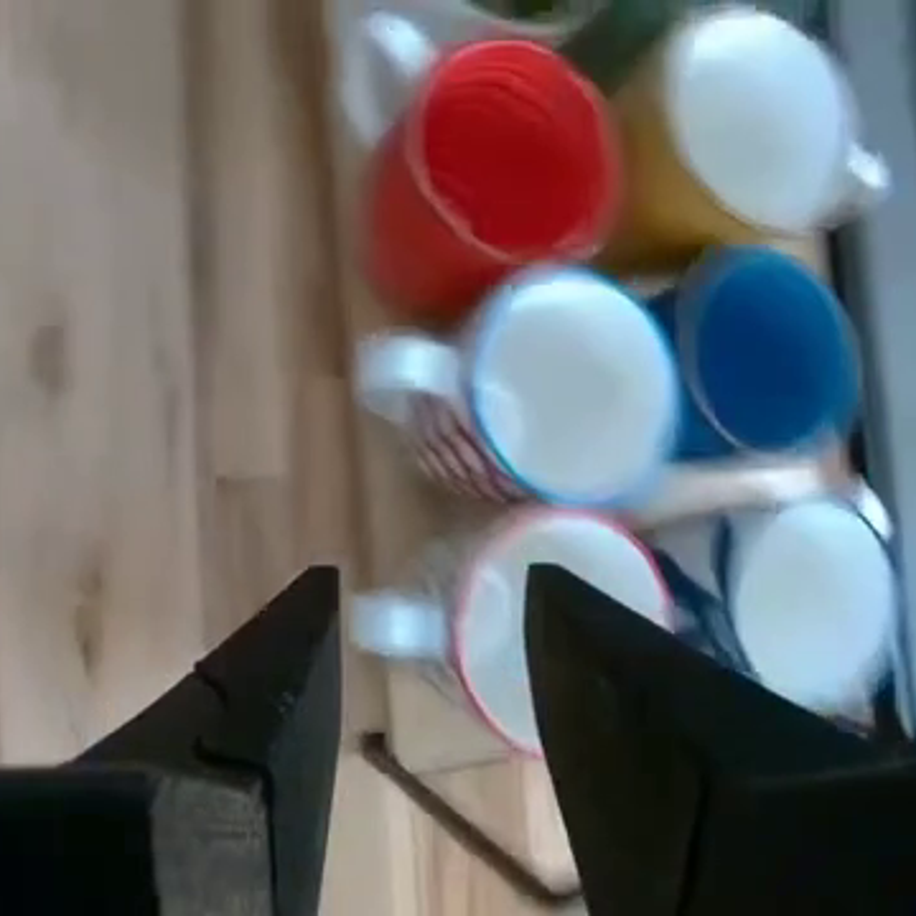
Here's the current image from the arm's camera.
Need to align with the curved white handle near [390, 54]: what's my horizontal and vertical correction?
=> 0.2 cm to the left / 8.9 cm up
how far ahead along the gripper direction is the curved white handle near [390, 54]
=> 23.8 cm
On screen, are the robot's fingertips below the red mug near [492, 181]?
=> yes
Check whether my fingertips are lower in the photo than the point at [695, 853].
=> no
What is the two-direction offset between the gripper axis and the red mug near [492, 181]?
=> 3.8 cm to the right / 4.5 cm up
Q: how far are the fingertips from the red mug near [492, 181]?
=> 24.8 cm
